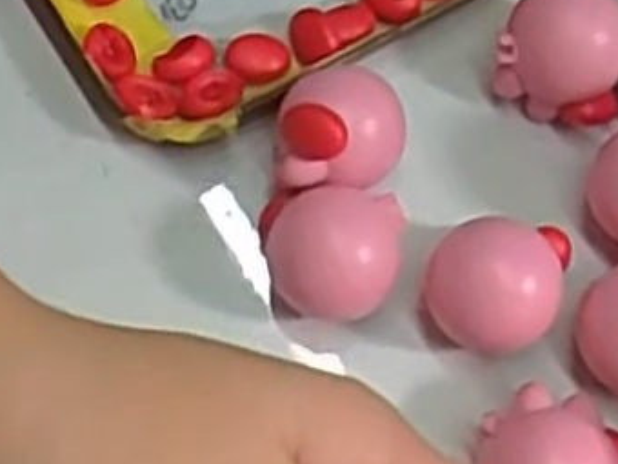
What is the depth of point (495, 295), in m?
0.266
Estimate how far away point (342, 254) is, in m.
0.270
